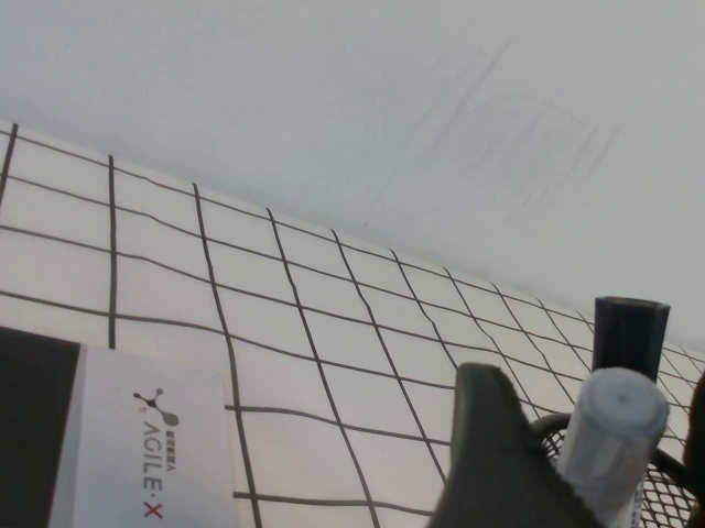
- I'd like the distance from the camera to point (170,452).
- I'd estimate 25.1 centimetres.
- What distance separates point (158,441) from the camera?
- It's 25.2 centimetres away.
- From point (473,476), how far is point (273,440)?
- My estimate is 22.0 centimetres.
